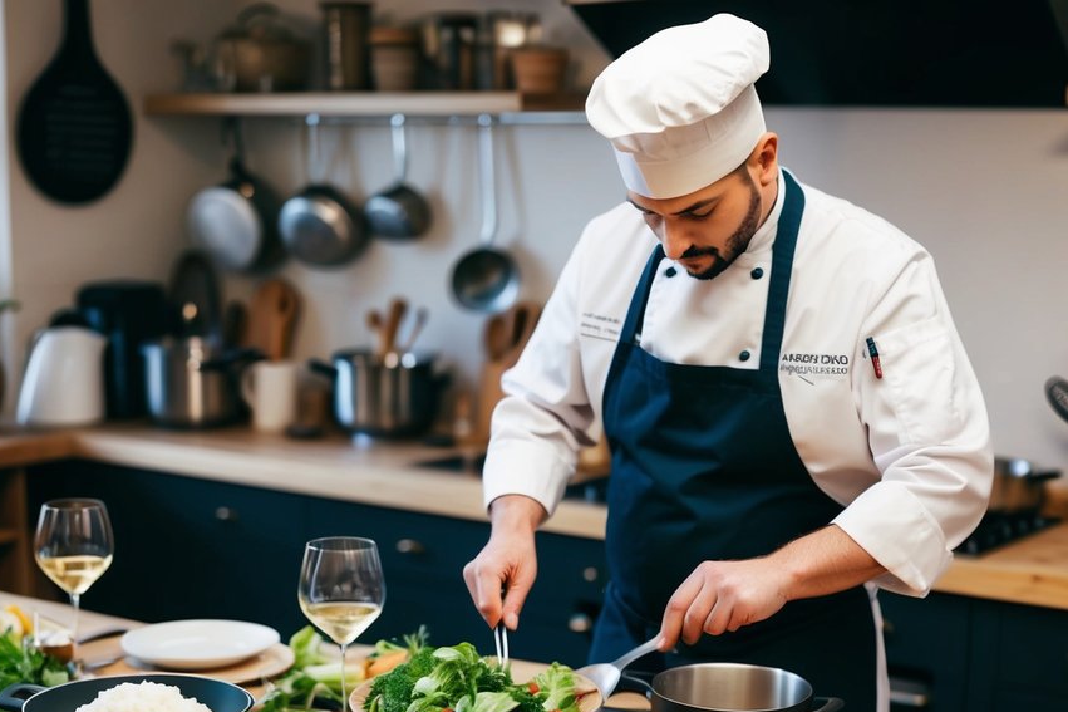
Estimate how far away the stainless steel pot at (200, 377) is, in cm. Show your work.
Endpoints: (143, 357), (259, 357)
Physical span ≈ 29.7 cm
Span in pixels = 259 - 143 = 116 px
Focal length ≈ 1610 px
Depth = focal length * physical span / span in pixels = 1610 * 29.7 / 116 = 412.2 cm
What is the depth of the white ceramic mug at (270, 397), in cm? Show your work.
Endpoints: (270, 360), (270, 434)
Physical span ≈ 19.0 cm
Span in pixels = 434 - 360 = 74 px
Depth = focal length * physical span / span in pixels = 1610 * 19.0 / 74 = 413.4 cm
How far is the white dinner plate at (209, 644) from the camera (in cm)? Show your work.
Endpoints: (120, 643), (280, 642)
Physical span ≈ 21.3 cm
Span in pixels = sqrt((280 - 120)^2 + (643 - 642)^2) = 160 px
Depth = focal length * physical span / span in pixels = 1610 * 21.3 / 160 = 214.3 cm
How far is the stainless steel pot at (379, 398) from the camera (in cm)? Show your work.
Endpoints: (308, 365), (449, 374)
Physical span ≈ 34.6 cm
Span in pixels = sqrt((449 - 308)^2 + (374 - 365)^2) = 141 px
Depth = focal length * physical span / span in pixels = 1610 * 34.6 / 141 = 395.1 cm
